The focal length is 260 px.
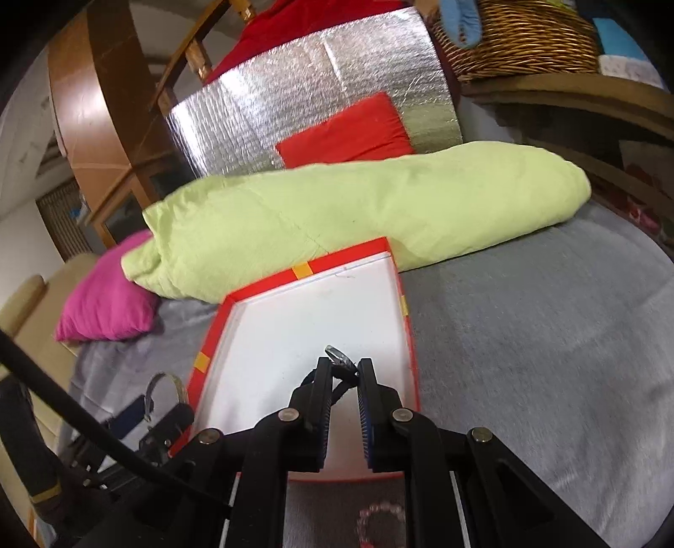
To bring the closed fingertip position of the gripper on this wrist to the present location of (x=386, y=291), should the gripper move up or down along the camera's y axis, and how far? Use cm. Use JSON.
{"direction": "up", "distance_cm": 4.4}

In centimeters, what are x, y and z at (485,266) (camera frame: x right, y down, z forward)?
(17.4, -3.8, 27.8)

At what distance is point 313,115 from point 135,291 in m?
0.74

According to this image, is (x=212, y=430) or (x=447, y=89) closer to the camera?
(x=212, y=430)

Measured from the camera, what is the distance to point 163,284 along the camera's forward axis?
411 millimetres

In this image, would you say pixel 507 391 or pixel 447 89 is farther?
pixel 447 89

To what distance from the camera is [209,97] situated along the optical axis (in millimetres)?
632

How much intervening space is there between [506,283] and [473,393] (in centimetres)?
14.0

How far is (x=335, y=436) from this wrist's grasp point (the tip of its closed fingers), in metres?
0.09

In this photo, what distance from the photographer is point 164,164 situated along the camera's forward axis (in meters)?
0.74

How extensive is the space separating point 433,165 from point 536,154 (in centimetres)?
16.2

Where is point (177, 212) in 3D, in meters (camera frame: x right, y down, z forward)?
(-0.330, -0.170, 0.423)

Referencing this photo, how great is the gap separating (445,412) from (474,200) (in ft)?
0.80

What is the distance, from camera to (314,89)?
0.65 m

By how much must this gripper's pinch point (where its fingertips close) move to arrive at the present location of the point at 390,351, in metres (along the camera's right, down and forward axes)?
(0.042, 0.011, 0.097)

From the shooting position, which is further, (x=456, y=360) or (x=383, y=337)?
(x=383, y=337)

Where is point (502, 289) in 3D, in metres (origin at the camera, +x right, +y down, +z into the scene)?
(0.173, -0.009, 0.242)

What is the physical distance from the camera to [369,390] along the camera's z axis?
0.300 ft

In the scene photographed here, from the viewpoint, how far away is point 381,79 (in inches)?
23.85

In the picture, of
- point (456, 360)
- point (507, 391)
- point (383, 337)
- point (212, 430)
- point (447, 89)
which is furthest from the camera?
point (447, 89)

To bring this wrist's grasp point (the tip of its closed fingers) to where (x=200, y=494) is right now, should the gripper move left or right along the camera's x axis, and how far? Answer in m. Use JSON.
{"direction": "left", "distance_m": 0.035}

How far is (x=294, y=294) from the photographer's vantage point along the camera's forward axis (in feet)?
1.15

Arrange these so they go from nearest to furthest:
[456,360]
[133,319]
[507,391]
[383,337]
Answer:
[507,391], [456,360], [383,337], [133,319]

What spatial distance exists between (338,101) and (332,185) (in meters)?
0.60

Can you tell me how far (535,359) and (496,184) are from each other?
217 millimetres

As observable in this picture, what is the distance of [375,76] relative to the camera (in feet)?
1.98

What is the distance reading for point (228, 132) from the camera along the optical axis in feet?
2.40
